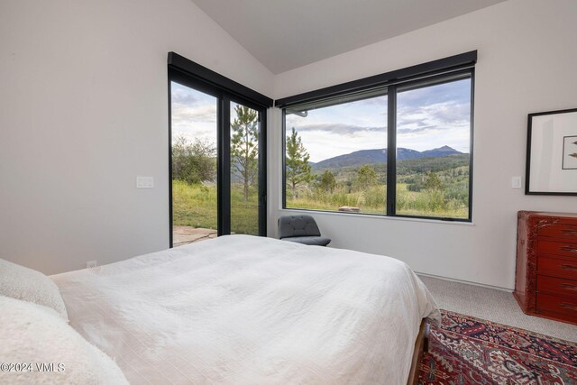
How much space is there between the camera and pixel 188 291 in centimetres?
120

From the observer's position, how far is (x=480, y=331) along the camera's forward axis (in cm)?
201

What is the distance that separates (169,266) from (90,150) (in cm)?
154

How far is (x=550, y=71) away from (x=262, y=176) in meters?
3.73

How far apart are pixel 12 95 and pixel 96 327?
2.09 m

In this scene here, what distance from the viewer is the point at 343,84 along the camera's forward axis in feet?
12.2

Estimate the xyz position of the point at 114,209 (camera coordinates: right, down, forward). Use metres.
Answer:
(-1.69, 0.17, 2.44)

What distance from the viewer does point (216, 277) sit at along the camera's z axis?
1.38 m

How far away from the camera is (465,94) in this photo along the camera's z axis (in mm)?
3047

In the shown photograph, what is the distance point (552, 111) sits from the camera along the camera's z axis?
2.50 metres

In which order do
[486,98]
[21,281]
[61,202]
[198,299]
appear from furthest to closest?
[486,98], [61,202], [198,299], [21,281]

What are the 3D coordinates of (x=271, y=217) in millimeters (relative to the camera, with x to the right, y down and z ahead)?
(-301, 455, 4523)

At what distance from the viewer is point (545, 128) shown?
2.53m

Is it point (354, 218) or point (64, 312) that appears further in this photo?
point (354, 218)

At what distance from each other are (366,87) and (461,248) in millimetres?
2422

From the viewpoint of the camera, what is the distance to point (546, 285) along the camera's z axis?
2215mm

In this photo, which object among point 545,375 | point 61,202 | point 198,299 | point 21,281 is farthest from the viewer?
point 61,202

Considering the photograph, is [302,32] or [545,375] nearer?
[545,375]

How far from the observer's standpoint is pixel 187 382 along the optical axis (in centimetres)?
65

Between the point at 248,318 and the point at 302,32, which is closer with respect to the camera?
the point at 248,318

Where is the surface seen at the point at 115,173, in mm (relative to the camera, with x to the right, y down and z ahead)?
(-1678, -184, 2438)

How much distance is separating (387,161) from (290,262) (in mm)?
2514

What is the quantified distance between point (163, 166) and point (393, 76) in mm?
3087
